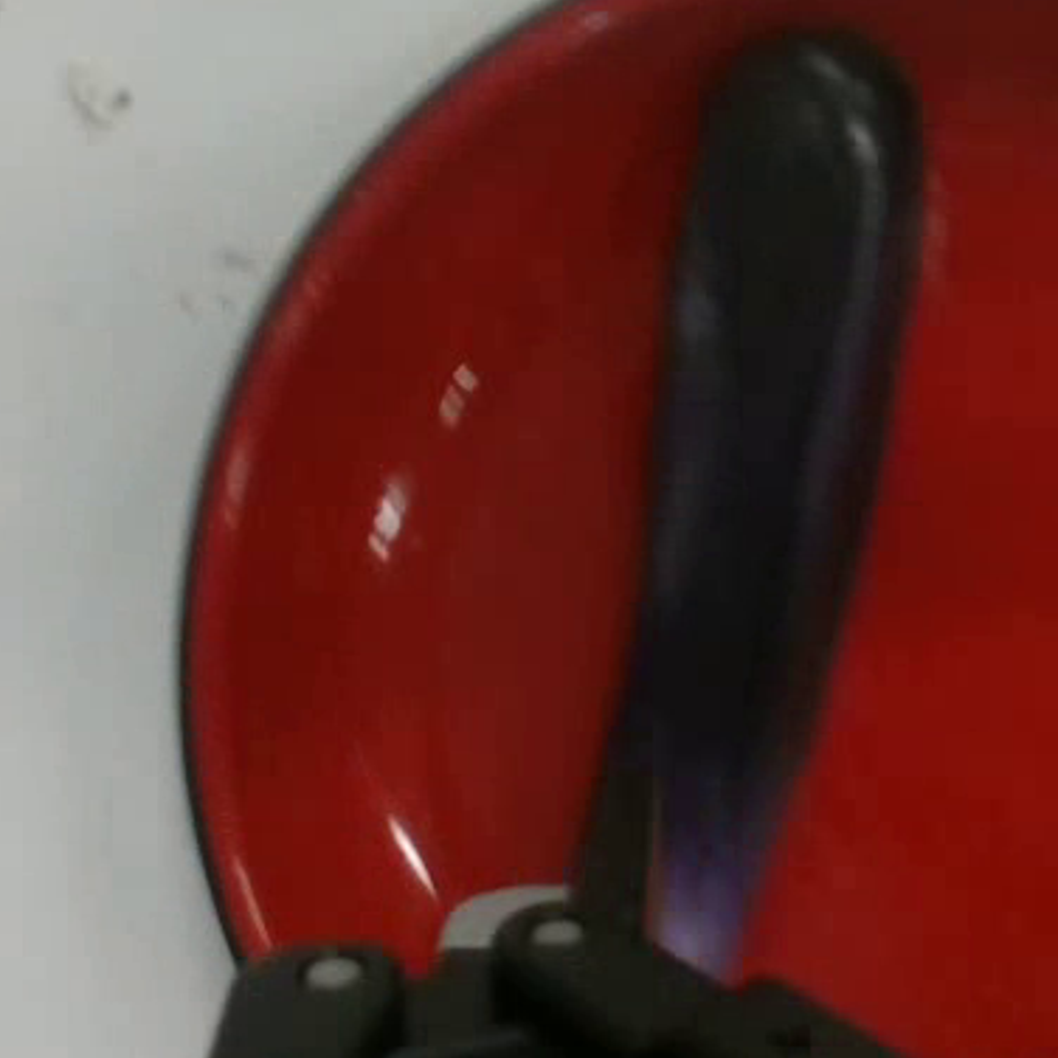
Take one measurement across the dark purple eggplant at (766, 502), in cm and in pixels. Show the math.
Real span ≈ 4.0 cm
Endpoints: (647, 480), (869, 521)
Span in the image = √((869 - 647)² + (521 - 480)²) = 226 px
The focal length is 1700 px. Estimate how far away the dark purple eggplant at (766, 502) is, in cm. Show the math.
Depth = focal length × real span / span in the image = 1700 × 4.0 / 226 = 30.1 cm
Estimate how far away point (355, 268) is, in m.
0.293
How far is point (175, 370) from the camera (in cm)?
32.3
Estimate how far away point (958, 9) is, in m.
0.288
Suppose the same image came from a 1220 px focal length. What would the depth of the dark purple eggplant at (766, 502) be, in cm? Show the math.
Depth = focal length × real span / span in the image = 1220 × 4.0 / 226 = 21.6 cm
